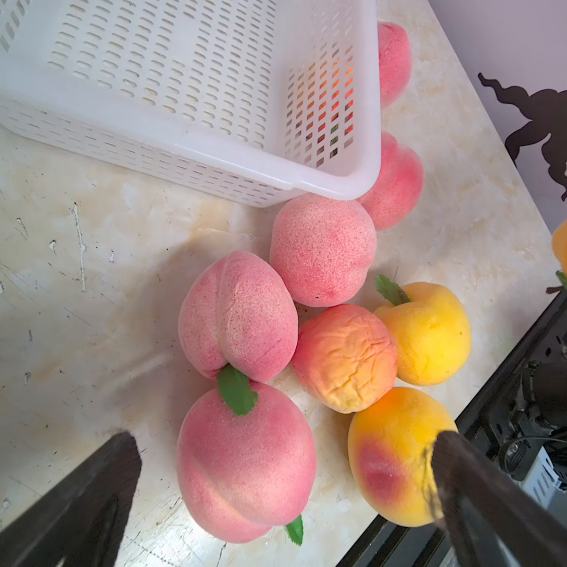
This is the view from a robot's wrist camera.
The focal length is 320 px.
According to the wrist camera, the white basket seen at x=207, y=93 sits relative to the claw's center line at 9.4 centimetres up.
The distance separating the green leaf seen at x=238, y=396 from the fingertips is 6.8 centimetres.
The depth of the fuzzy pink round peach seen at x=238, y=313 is 17.3 centimetres.
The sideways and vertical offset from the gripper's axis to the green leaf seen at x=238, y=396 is 2.1 centimetres to the left and 3.6 centimetres down.
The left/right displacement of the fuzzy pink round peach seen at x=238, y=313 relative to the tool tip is 2.3 centimetres to the left.
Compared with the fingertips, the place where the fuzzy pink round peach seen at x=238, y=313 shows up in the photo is higher.
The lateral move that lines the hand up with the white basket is 6.5 centimetres to the left.
